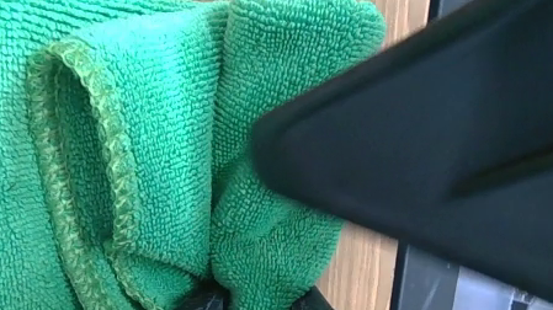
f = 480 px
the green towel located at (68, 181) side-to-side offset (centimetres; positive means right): -3.5
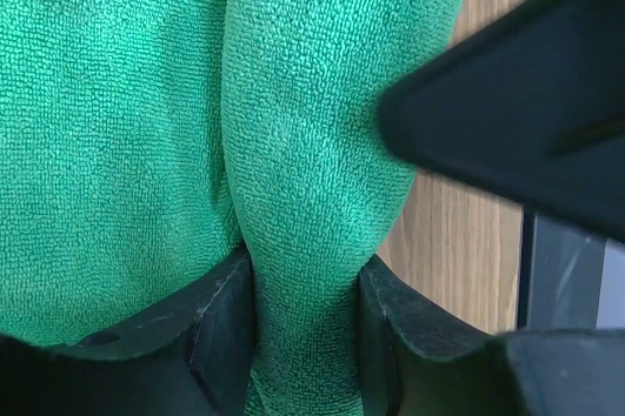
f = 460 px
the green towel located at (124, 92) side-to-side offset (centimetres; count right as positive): -4.4
